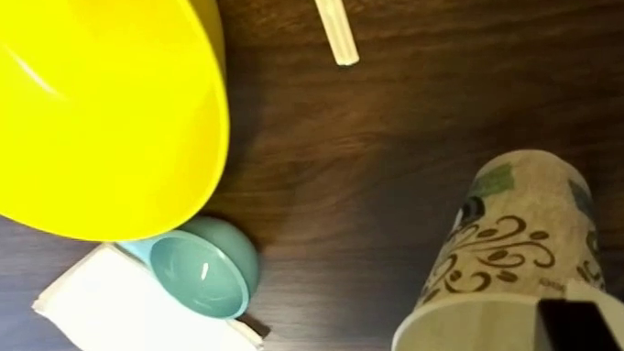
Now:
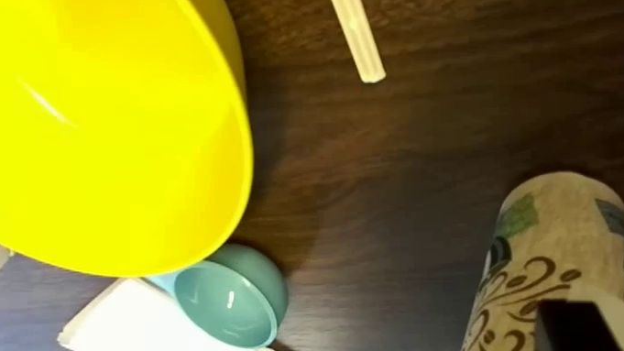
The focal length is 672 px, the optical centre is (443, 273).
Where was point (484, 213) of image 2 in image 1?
[451, 197]
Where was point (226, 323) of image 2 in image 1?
[199, 294]
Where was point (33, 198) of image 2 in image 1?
[15, 162]
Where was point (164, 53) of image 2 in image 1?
[148, 28]
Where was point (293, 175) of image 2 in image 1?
[269, 152]
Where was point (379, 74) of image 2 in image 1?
[353, 58]
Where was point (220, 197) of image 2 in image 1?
[197, 167]
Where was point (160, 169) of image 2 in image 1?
[141, 140]
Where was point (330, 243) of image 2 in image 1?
[303, 220]
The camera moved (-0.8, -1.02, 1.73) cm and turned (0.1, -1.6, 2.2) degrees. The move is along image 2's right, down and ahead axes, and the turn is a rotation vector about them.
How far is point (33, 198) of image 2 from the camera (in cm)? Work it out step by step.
Match in image 1: (15, 162)
Lens distortion: small
Without the rotation = (15, 162) rotated by (-0.1, 1.6, -2.2) degrees = (37, 181)
Disparity in y = 181 - 198 = -17 px
Pixels from centre = 181 - 273 = -92 px
Depth = (focal length * move down - pixels from centre * move ahead) / disparity = (672 * (-1.02) - (-92) * 1.73) / (-17) = (-685.44 - (-159.16)) / (-17) = -526.28 / (-17) = 31.0 cm
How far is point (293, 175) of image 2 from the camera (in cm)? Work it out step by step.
Match in image 1: (269, 152)
Lens distortion: small
Without the rotation = (269, 152) rotated by (-0.1, 1.6, -2.2) degrees = (284, 160)
Disparity in y = 160 - 175 = -15 px
Pixels from centre = 160 - 273 = -113 px
Depth = (focal length * move down - pixels from centre * move ahead) / disparity = (672 * (-1.02) - (-113) * 1.73) / (-15) = (-685.44 - (-195.49)) / (-15) = -489.95 / (-15) = 32.7 cm
